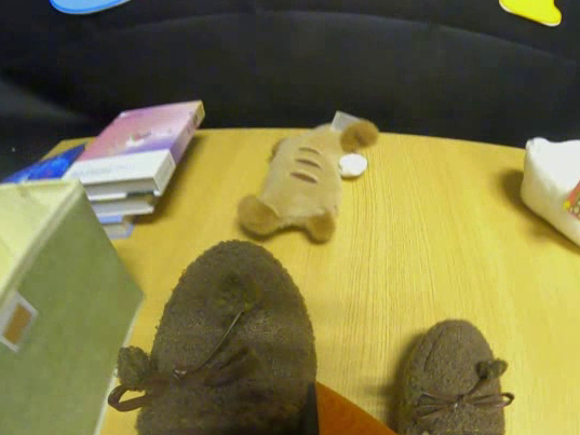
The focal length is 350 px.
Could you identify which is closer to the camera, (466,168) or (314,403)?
(314,403)

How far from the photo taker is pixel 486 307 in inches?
12.40

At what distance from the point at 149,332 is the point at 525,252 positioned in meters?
0.446

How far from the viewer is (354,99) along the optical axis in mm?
662

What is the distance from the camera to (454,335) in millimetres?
246

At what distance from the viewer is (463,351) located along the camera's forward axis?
0.749ft

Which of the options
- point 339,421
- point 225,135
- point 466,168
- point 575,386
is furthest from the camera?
point 225,135

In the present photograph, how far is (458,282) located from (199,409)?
0.324 meters

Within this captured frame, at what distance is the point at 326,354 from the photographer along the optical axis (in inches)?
11.66

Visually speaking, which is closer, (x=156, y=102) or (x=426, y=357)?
(x=426, y=357)

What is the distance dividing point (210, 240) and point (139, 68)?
494mm

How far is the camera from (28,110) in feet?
2.286

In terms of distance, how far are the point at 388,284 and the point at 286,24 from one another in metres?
0.539

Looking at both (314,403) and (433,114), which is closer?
(314,403)

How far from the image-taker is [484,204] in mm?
439

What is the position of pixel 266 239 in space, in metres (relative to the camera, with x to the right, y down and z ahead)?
(-0.028, 0.029, 0.418)

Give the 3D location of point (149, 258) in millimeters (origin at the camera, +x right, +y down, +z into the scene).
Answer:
(-173, 55, 409)

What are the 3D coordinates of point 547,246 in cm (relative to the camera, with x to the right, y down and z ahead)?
(33.0, 3.5, 36.7)

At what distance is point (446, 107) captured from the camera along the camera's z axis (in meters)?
0.647

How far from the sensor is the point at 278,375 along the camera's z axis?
0.390 ft

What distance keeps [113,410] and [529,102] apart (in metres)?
0.918

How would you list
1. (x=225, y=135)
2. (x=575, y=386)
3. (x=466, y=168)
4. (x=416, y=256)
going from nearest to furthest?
(x=575, y=386), (x=416, y=256), (x=466, y=168), (x=225, y=135)

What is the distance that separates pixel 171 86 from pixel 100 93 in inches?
7.14
